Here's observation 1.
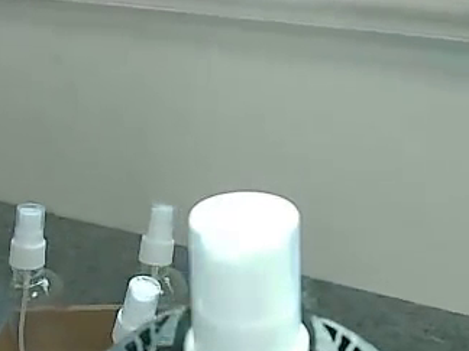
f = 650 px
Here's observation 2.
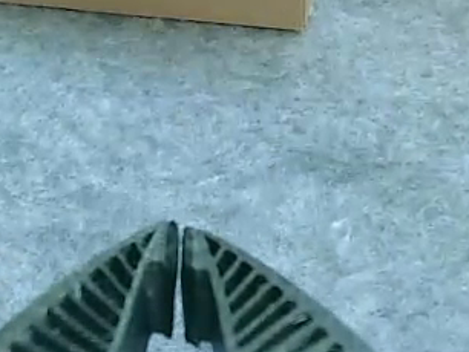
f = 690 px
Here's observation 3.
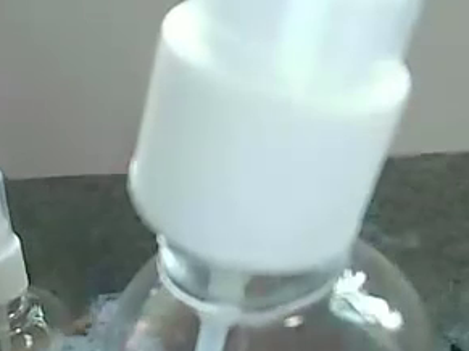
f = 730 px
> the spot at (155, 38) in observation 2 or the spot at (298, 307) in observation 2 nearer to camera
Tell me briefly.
The spot at (298, 307) in observation 2, by the look of it.
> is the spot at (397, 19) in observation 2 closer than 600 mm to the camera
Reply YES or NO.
YES
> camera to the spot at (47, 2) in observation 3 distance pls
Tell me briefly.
I'd estimate 375 mm.
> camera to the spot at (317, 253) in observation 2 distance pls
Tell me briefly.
Estimated at 220 mm.
